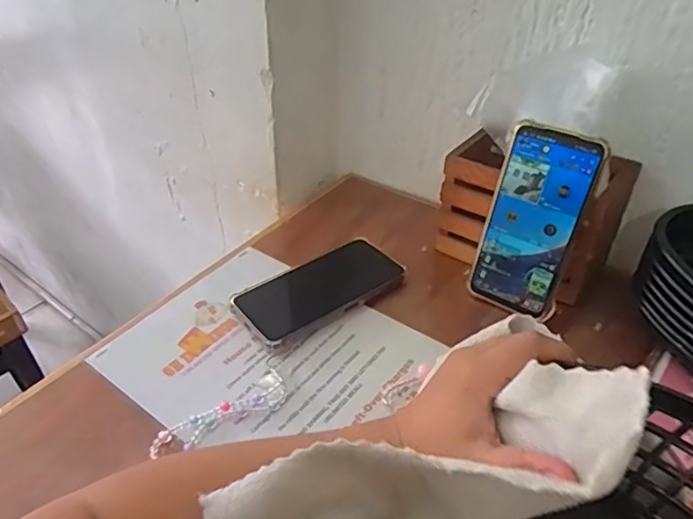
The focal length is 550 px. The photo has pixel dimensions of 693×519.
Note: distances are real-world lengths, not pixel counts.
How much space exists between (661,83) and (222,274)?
1.388 feet

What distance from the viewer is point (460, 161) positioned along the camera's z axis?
0.525 meters

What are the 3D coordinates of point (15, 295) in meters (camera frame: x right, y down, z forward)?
(-0.962, 0.105, 1.556)

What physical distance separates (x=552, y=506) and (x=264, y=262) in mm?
379

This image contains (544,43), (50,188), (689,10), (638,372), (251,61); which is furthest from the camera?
(50,188)

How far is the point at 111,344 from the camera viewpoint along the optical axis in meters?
0.487

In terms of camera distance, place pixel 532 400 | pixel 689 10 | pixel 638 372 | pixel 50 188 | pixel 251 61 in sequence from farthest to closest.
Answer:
pixel 50 188 → pixel 251 61 → pixel 689 10 → pixel 532 400 → pixel 638 372

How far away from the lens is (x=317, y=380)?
0.458 m

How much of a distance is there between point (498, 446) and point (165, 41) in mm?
562

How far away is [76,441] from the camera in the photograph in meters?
0.414

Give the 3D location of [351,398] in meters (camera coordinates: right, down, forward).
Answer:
(0.004, 0.113, 0.445)

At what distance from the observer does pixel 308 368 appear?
0.468 meters

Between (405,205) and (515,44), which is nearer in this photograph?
(515,44)

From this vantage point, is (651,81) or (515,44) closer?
(651,81)

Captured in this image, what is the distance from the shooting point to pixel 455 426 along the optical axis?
303 mm

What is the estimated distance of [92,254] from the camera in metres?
1.200

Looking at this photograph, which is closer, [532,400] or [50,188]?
[532,400]

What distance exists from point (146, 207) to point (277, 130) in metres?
0.461

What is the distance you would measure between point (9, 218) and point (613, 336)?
1.387 meters

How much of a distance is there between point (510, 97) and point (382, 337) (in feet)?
0.817

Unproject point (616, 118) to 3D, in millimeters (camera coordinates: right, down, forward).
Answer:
(233, -121, 500)

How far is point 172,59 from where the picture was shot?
639 mm

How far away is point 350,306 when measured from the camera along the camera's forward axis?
0.516m
